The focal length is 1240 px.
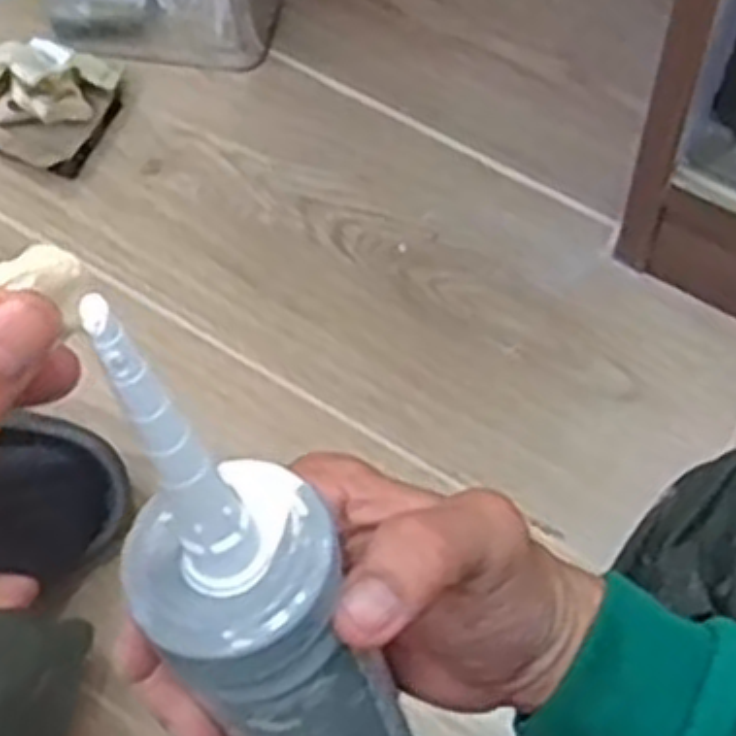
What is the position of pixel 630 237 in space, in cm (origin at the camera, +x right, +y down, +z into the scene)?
(16.0, -7.9, 75.0)

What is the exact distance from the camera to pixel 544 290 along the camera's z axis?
76.7 cm

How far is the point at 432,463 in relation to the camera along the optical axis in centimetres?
71.0

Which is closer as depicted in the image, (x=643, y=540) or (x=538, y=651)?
(x=538, y=651)

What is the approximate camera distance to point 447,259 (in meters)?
0.777

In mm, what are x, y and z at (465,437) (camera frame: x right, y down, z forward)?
(56, 40, 720)

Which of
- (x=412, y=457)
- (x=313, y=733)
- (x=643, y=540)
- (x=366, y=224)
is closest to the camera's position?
(x=313, y=733)

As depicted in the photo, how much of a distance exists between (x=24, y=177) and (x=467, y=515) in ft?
1.865

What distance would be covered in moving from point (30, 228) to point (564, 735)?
53.0 cm

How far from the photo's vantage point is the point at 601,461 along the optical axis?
72.2cm

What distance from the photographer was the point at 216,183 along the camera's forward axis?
31.70 inches

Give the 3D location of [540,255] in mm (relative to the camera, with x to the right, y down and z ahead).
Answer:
(109, -71, 779)

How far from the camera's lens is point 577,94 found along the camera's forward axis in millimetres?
829

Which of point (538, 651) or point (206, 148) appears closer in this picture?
point (538, 651)

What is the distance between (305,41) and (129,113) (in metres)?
0.132

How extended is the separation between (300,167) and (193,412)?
0.180 metres

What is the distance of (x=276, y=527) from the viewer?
0.998 feet

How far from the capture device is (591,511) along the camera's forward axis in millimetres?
707

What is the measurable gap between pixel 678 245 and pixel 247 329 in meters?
0.262

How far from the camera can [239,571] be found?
11.75 inches

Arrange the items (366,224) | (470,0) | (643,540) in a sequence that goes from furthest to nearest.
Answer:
(470,0) → (366,224) → (643,540)

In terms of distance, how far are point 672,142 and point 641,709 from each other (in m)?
0.362

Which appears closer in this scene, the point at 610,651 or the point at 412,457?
the point at 610,651
